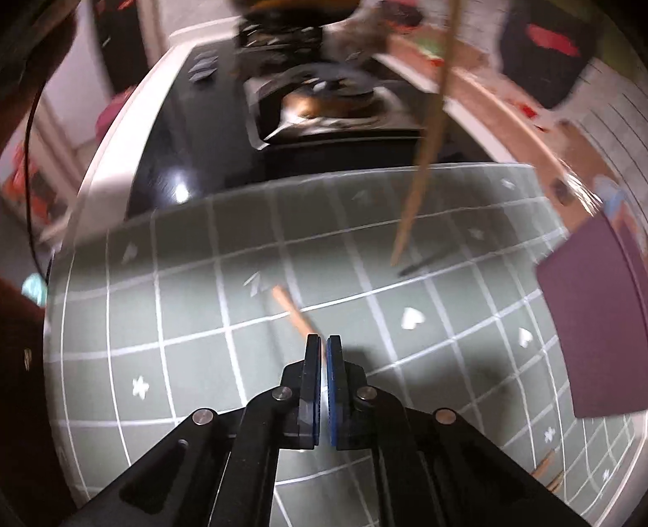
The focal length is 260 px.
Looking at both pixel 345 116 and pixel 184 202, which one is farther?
pixel 345 116

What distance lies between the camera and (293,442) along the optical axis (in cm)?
6.3

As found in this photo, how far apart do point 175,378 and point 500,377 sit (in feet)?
0.73

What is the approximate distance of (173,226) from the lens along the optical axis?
0.551ft

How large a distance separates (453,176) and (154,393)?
12.12 inches

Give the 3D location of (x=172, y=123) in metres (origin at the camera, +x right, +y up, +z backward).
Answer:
(-0.186, 0.176, -0.242)

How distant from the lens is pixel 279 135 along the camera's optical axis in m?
0.21

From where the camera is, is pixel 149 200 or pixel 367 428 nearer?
pixel 367 428

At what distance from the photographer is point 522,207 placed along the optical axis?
0.23 meters

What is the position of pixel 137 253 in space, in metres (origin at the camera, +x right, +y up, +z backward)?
(-0.141, 0.009, -0.156)

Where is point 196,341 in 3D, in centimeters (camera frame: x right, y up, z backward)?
(-7.9, -4.7, -13.9)

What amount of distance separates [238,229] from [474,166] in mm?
248

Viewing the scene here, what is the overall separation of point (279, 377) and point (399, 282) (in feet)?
0.33

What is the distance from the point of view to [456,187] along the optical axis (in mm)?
218

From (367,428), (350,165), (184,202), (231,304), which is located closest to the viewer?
(367,428)

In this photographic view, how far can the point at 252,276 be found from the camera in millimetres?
161

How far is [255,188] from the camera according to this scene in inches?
7.42

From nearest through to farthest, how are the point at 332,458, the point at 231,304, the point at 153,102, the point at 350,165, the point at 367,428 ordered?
1. the point at 367,428
2. the point at 332,458
3. the point at 231,304
4. the point at 350,165
5. the point at 153,102

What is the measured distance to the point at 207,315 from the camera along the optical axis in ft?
0.48

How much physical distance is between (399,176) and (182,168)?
0.20 meters

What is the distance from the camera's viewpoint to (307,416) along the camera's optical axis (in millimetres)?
69

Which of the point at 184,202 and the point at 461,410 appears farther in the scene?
the point at 184,202

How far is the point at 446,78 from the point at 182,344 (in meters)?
0.20
